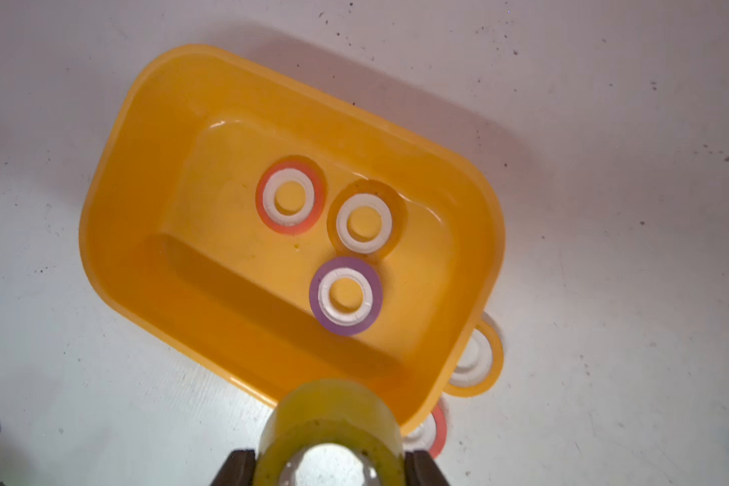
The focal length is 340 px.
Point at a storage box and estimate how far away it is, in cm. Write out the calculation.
Location: (119, 196)
Endpoints: (99, 162), (498, 337)
Span in the image = sqrt((498 - 99)**2 + (337 - 162)**2) = 436 px
Actual span ~ 30.0 cm
Depth = focal length * actual span / span in the image = 340 * 30.0 / 436 = 23.4 cm
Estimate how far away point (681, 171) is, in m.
0.224
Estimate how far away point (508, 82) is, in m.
0.239
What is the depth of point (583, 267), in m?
0.232
